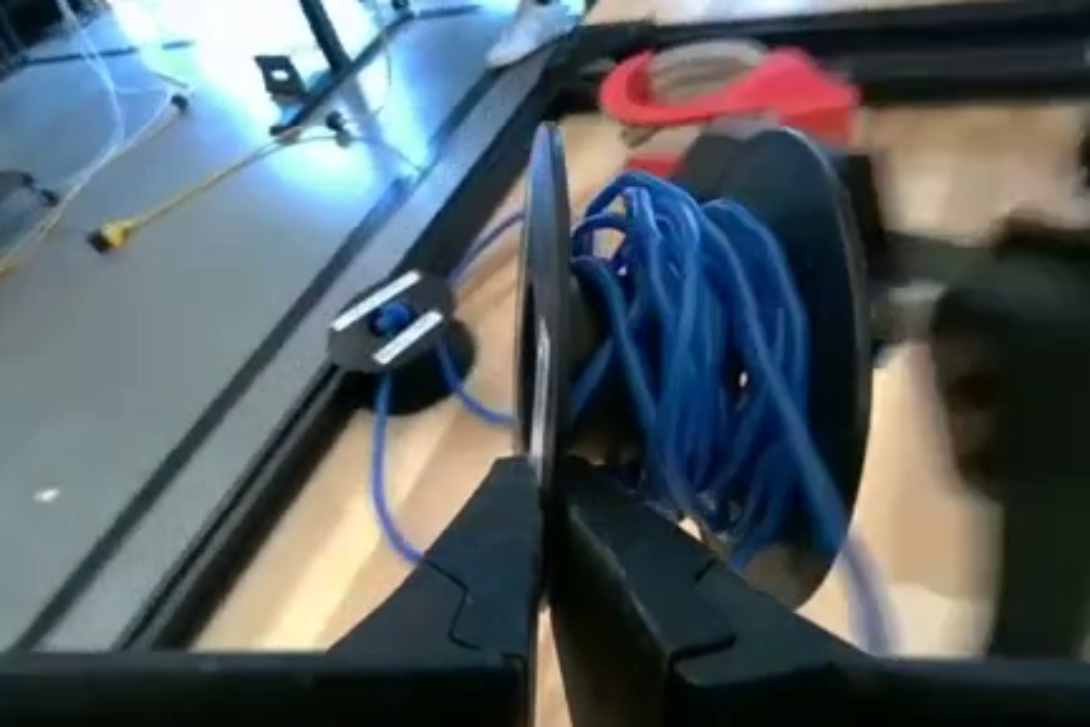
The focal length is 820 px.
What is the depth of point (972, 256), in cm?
12.8
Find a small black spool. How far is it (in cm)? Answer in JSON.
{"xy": [369, 349], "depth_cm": 39.1}
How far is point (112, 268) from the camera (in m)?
2.634
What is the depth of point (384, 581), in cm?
33.7
